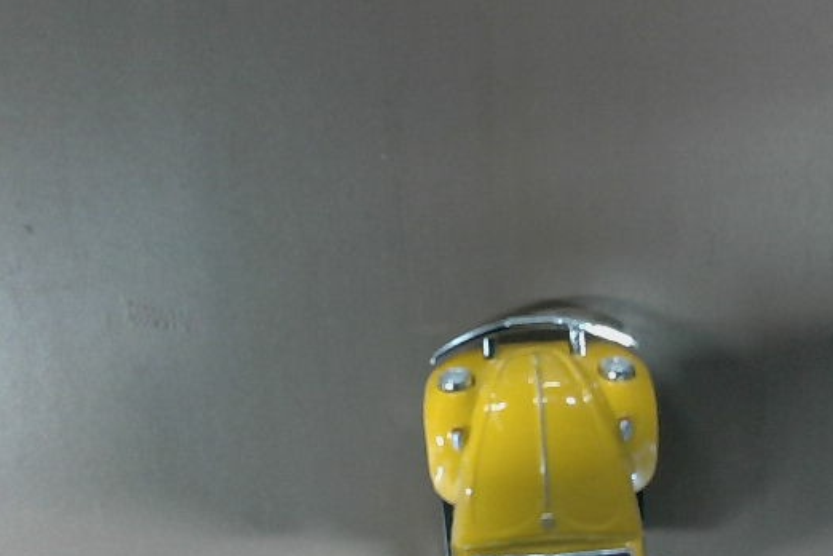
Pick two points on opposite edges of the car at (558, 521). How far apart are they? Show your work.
Actual size ≈ 3.6 cm
Edges: (447, 521), (642, 521)
Size in pixels = 642 - 447 = 195 px
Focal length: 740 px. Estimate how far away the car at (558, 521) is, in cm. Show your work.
Depth = focal length · actual size / size in pixels = 740 · 3.6 / 195 = 13.7 cm
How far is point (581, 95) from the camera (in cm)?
15.5
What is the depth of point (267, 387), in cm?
17.1
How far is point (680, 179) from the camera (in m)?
0.16
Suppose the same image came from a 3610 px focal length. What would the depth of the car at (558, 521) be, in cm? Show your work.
Depth = focal length · actual size / size in pixels = 3610 · 3.6 / 195 = 66.6 cm
